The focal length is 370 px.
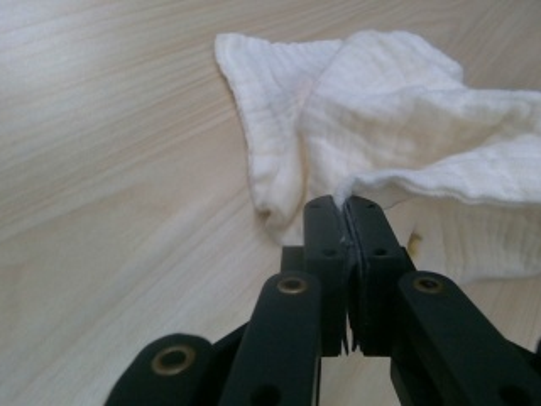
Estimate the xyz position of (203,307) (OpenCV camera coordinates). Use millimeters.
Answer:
(-24, 38, 138)

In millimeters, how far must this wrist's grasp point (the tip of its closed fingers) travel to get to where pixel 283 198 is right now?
53

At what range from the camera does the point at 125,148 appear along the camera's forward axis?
16.9 centimetres

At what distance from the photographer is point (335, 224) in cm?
9.2

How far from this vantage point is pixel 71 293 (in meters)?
0.132

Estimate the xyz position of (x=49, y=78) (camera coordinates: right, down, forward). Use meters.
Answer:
(-0.103, -0.059, 0.182)

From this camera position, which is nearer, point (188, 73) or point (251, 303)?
point (251, 303)

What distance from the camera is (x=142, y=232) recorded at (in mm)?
149

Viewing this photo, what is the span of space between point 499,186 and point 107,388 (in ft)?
0.472

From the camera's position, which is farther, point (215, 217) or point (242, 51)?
point (242, 51)

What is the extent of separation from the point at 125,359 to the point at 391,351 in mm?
90

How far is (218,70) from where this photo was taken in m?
0.211

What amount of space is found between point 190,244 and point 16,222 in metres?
0.062

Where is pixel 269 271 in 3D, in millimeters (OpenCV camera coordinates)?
(0, 28, 151)

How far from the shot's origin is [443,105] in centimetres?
14.5

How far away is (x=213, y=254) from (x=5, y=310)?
6.9cm

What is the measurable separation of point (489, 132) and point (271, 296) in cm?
12.4

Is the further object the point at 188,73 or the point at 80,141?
the point at 188,73

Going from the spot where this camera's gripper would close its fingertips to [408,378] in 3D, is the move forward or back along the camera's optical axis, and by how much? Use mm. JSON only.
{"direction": "back", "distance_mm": 45}

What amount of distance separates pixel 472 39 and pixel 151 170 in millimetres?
299

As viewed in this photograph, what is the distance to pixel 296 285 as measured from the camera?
2.85 inches

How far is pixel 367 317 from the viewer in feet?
0.248

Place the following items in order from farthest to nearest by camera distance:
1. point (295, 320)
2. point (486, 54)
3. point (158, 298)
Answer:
point (486, 54)
point (158, 298)
point (295, 320)

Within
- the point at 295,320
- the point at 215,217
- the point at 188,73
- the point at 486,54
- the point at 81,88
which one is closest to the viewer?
the point at 295,320

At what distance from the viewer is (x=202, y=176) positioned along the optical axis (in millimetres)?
169

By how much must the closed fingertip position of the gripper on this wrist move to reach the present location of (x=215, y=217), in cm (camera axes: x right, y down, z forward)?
(-4.3, -0.1, 4.7)

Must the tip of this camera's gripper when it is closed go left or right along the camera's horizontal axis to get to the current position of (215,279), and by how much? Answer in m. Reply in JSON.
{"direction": "left", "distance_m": 0.041}
